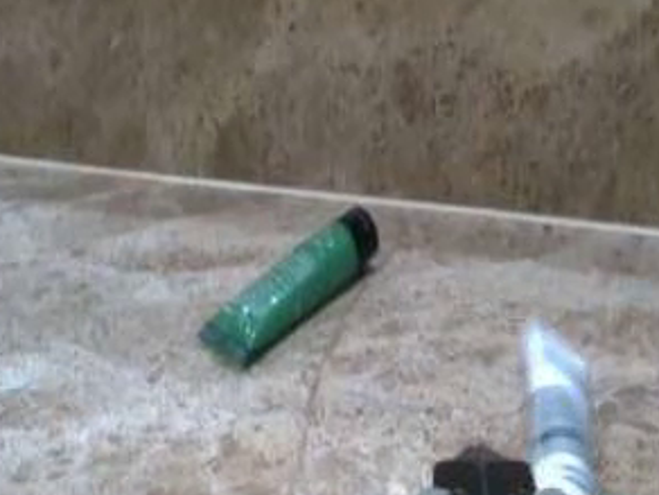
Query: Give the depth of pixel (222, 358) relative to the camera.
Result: 36.6 cm.
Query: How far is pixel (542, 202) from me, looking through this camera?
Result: 42.9 cm.
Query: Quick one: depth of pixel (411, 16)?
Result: 43.5 cm.
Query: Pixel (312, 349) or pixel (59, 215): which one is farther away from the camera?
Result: Pixel (59, 215).
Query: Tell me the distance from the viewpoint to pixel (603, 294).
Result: 36.5 cm.
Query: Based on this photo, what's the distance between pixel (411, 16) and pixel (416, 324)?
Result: 14.9 cm.
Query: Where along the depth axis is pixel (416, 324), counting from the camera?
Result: 36.6 cm.
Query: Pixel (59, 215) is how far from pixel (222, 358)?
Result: 19.4 cm.
